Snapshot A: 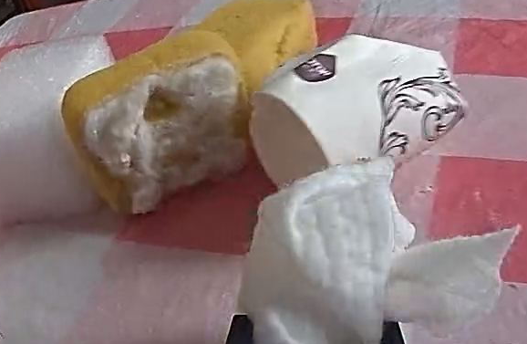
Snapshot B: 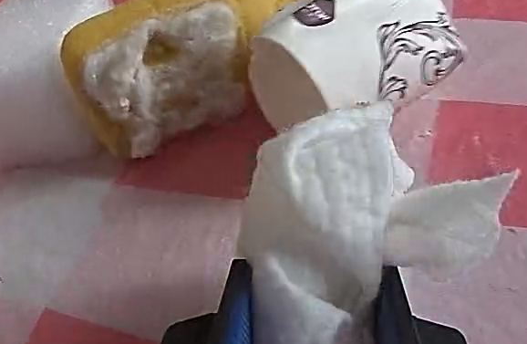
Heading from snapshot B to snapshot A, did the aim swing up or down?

up

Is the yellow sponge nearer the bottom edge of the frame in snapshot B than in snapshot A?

no

